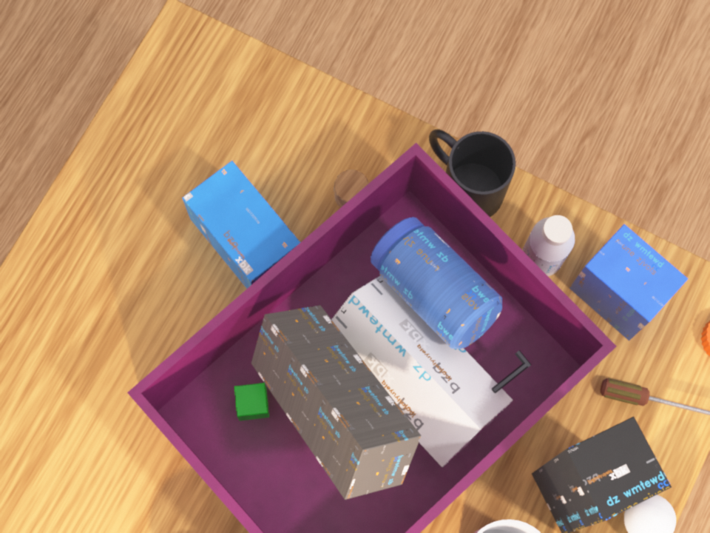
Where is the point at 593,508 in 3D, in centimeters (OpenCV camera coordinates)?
(22.0, 22.3, 113.3)

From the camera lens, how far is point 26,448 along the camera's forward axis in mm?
1343

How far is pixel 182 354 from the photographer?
1.251 m

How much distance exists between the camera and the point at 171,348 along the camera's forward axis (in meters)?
1.375

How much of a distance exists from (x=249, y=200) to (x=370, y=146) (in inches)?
7.10

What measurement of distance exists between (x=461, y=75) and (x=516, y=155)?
0.605ft

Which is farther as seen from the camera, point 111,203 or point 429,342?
point 111,203

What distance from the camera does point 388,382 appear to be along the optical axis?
129.7 cm

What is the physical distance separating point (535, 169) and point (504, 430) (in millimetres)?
960

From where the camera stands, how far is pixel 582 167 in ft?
7.317

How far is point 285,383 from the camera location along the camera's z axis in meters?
1.235

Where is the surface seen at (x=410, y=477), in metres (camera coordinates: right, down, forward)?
(0.061, 0.229, 1.336)

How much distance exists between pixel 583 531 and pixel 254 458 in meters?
0.365

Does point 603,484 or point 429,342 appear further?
point 429,342

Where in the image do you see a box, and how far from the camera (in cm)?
[420,370], 126.7 cm

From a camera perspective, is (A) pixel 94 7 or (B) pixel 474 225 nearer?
(B) pixel 474 225

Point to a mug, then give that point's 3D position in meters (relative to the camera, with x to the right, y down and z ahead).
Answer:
(478, 166), at (0.143, -0.117, 1.432)

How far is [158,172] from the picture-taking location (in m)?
1.430

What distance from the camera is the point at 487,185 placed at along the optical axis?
1.426 metres
